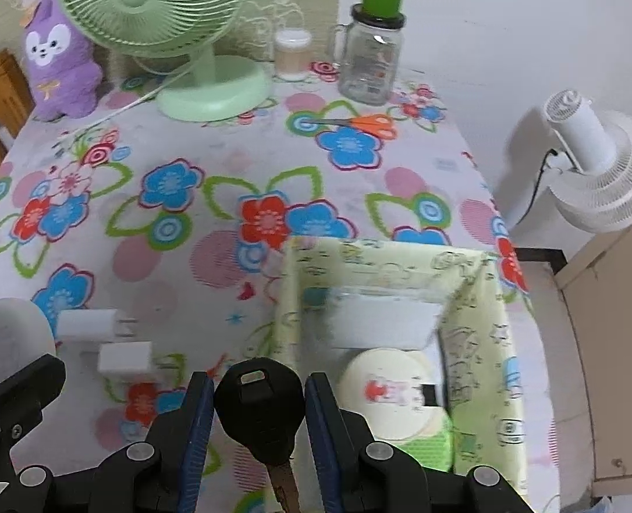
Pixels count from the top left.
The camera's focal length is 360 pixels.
The distance from the key located at (x=260, y=408) to the table located at (x=203, y=186) is 32.1 centimeters.
From pixel (x=287, y=185) to pixel (x=389, y=395) it is 25.1 centimeters.
Of pixel (x=373, y=65) and pixel (x=376, y=430), the more distant from the viewpoint is pixel (x=373, y=65).
Measured from the camera, the table located at (x=203, y=186) is 38.4 centimeters away.
In this photo, of the key located at (x=260, y=408) and pixel (x=287, y=185), the one closer to the camera is the key located at (x=260, y=408).
Looking through the camera, pixel (x=126, y=474) is about 5.8 centimeters away.
